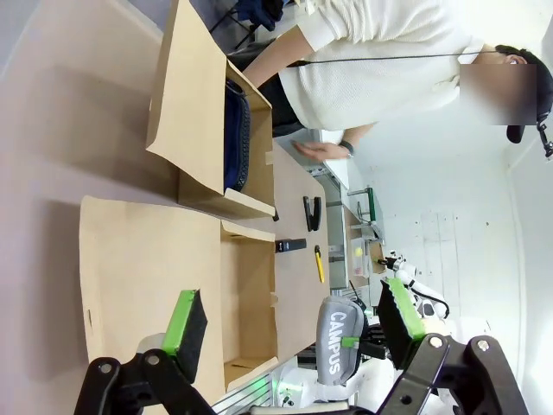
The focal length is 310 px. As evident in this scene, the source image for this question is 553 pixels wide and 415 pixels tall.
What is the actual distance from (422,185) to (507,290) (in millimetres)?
1607

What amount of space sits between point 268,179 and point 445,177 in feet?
11.192

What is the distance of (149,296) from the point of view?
30.0 cm

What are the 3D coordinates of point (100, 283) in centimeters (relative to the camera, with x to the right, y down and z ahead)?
(-16.4, 6.6, 25.6)

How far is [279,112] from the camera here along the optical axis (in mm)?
949

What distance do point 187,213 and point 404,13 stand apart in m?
0.684

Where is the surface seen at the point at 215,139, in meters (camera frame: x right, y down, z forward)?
(-0.085, -0.101, 0.424)

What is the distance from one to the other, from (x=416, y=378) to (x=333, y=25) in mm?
782

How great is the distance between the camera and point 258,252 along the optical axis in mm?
604

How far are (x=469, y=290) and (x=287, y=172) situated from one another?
300.7 centimetres

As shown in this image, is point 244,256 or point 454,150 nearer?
point 244,256

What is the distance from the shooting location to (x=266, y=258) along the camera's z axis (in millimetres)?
597

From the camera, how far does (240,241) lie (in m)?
0.596

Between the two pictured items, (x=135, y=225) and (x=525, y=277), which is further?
(x=525, y=277)

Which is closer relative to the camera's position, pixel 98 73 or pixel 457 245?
pixel 98 73

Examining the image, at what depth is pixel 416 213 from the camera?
3.391 m

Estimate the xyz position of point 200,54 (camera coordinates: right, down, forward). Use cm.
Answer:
(-9.9, -20.4, 36.5)

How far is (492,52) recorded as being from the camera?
678 mm

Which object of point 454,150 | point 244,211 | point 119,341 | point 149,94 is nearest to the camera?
point 119,341

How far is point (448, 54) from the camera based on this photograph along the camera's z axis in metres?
0.668

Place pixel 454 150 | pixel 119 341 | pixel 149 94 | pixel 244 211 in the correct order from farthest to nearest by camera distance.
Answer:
pixel 454 150 > pixel 244 211 > pixel 149 94 > pixel 119 341

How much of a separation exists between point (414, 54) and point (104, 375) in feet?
2.836

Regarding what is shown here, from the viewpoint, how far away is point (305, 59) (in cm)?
79.3
